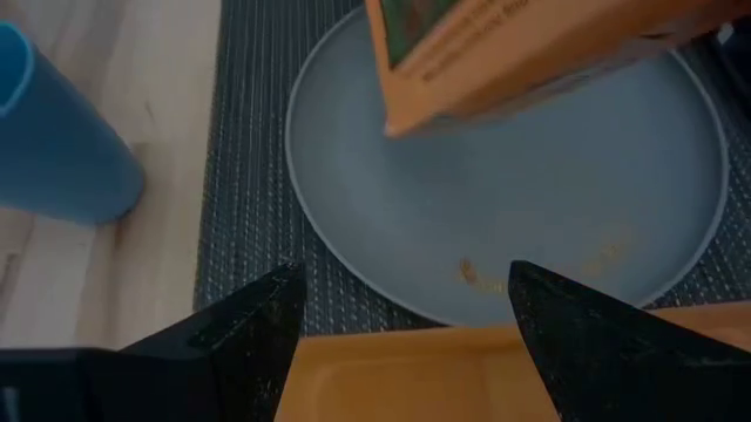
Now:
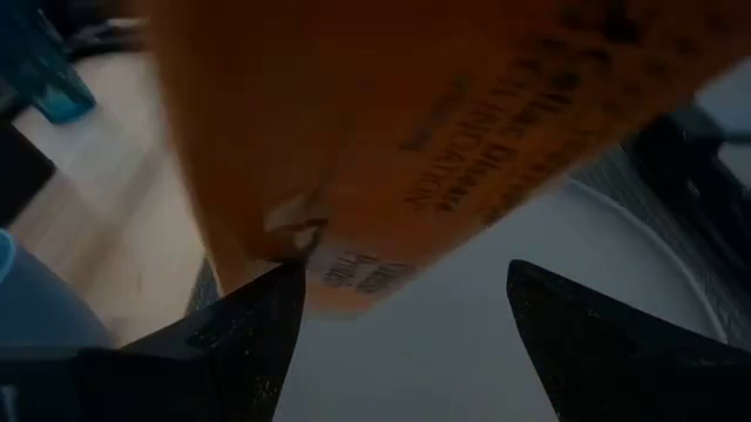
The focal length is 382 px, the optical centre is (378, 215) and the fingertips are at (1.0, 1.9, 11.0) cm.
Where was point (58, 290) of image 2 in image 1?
[84, 105]
